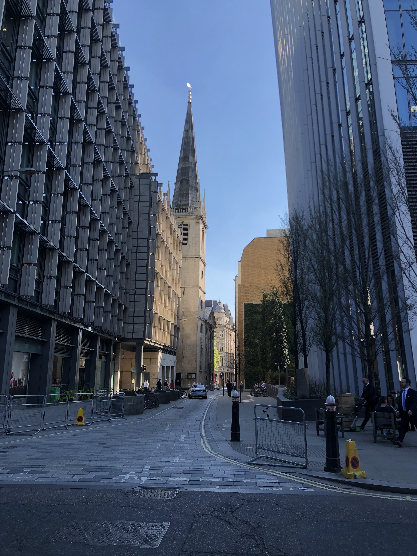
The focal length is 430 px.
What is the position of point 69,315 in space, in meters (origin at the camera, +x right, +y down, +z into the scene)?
(-8.77, 2.36, 26.94)

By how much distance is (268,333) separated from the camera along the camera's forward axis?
55.9 m

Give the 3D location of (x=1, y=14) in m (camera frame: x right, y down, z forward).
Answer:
(-8.53, -10.85, 17.61)

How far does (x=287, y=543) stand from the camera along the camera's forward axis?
4.39m

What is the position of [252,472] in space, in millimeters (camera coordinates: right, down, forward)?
(789, 3514, 7711)

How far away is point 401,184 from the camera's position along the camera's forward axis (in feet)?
38.3

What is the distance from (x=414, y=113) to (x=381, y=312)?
7.39m

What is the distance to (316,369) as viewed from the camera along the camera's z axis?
33781 mm

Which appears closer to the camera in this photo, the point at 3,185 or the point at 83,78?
the point at 3,185

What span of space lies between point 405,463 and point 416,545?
4.52m

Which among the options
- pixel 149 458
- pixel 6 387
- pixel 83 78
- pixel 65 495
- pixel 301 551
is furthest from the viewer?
pixel 83 78

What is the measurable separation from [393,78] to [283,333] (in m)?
38.1

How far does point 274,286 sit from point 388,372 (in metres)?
36.0

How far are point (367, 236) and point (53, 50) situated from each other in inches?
736

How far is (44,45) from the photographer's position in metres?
22.1

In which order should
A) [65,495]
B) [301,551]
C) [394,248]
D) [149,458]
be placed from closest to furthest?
[301,551] → [65,495] → [149,458] → [394,248]

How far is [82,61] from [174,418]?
23.7 meters

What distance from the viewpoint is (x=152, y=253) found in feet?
155

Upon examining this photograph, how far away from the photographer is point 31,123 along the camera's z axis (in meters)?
20.8

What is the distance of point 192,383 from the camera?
71.8m

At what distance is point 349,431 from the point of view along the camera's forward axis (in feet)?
43.8

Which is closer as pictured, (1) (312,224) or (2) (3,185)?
(2) (3,185)
